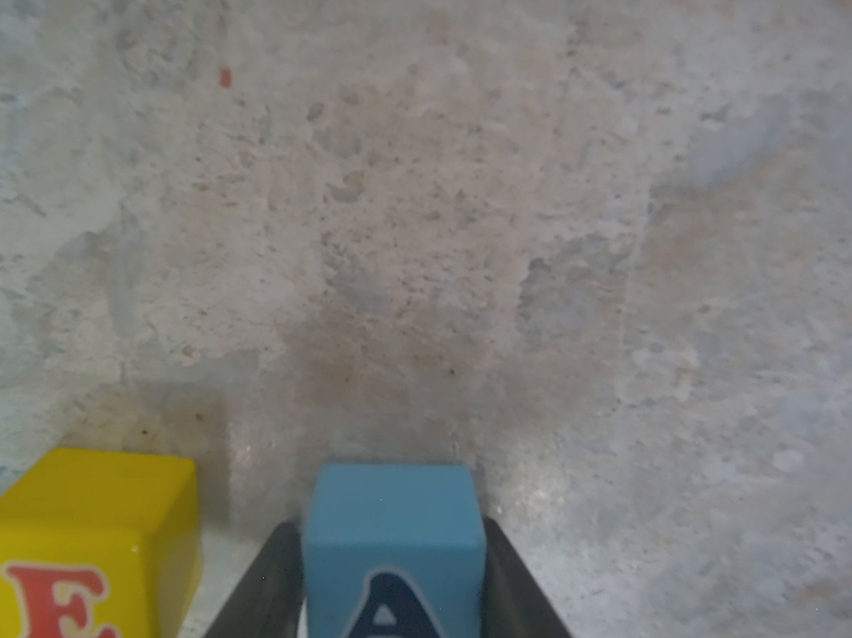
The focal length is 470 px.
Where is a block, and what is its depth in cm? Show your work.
Pixel: (392, 563)
Opposite edges: (303, 567), (484, 567)
Span in pixels = 484 - 303 = 181 px
Actual span ≈ 2.8 cm
Depth = focal length × actual span / span in pixels = 470 × 2.8 / 181 = 7.3 cm
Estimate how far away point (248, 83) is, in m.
0.071
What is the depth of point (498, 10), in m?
0.067
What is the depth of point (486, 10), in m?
0.068
